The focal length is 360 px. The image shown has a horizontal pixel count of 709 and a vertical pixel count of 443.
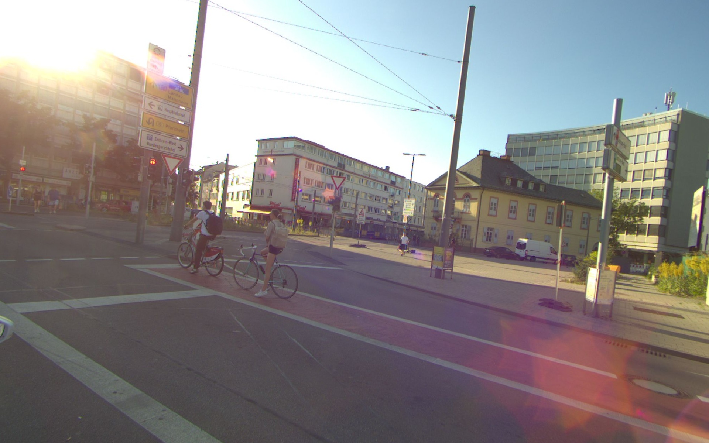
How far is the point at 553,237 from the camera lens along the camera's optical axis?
5511 cm

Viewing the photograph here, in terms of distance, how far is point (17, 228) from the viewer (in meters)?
13.8

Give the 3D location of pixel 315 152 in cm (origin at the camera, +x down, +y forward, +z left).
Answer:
(-1457, 6979, 784)

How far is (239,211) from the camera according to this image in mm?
68016

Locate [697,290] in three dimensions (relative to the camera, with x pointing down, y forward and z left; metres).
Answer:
(2.90, 18.55, -17.38)

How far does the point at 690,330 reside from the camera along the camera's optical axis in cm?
945

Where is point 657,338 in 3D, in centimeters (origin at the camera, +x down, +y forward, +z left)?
(231, 815, -673)

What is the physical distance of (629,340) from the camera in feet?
25.5

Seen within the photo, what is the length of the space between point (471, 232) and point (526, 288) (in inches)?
1477

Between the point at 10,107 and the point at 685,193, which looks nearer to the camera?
the point at 10,107

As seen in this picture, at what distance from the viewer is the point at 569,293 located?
1428 cm

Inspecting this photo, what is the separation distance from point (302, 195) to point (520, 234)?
37639 mm

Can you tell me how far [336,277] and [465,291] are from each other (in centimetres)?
433

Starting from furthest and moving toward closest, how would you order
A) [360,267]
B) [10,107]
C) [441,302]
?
[10,107] → [360,267] → [441,302]

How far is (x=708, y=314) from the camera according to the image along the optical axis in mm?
12467

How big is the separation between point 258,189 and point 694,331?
67.9 metres

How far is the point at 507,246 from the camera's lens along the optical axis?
5238 cm

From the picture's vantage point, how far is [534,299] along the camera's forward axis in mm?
11909

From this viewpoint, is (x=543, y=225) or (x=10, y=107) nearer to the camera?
(x=10, y=107)

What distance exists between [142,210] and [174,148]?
27.3 metres

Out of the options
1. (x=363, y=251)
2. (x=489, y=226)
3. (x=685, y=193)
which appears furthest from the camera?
(x=685, y=193)

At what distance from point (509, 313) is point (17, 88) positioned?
55.7 metres
